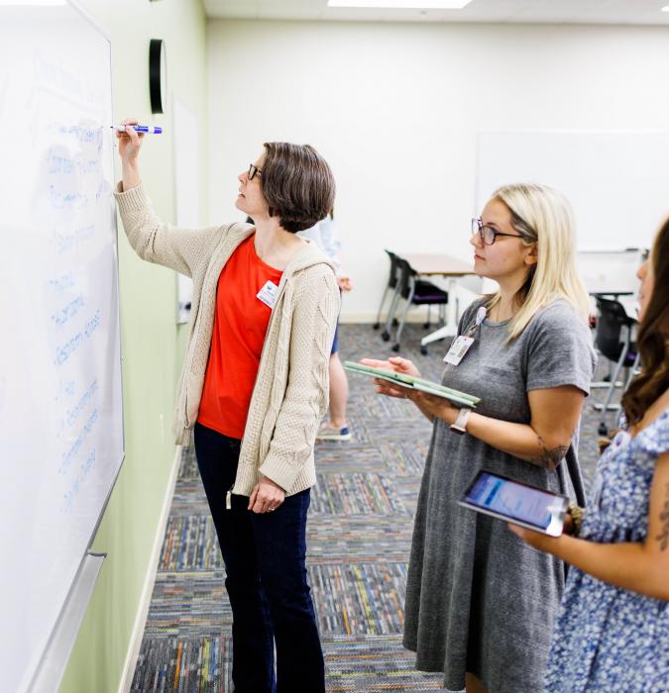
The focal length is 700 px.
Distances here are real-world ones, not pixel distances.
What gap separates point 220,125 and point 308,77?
37.8 inches

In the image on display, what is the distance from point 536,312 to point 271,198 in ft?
2.03

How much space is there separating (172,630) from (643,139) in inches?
265

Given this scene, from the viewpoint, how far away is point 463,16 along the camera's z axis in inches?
250

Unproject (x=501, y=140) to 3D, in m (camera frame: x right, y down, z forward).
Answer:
(1.67, -2.06, 6.93)

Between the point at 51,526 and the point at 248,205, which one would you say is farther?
the point at 248,205

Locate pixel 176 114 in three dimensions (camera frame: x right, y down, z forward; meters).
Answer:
(-0.79, -1.16, 3.48)

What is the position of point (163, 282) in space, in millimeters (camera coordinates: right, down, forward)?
(-674, -251, 2736)

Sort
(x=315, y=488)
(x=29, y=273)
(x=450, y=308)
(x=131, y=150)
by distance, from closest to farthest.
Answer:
(x=29, y=273)
(x=131, y=150)
(x=315, y=488)
(x=450, y=308)

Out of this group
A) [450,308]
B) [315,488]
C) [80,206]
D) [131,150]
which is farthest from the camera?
[450,308]

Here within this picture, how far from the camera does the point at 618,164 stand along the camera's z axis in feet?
23.2

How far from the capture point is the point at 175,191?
3.32 meters

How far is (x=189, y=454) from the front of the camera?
3719 millimetres

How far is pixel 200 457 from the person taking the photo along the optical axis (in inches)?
66.1

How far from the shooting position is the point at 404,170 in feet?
22.8

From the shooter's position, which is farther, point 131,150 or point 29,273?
point 131,150

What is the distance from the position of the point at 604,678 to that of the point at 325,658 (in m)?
1.29

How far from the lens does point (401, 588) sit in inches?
100

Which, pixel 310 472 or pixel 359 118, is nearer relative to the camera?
pixel 310 472

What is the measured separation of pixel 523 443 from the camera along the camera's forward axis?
1391 mm

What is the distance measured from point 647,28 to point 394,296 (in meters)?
3.62

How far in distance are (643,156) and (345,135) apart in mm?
3057

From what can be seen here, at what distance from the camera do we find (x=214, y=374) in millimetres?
1613
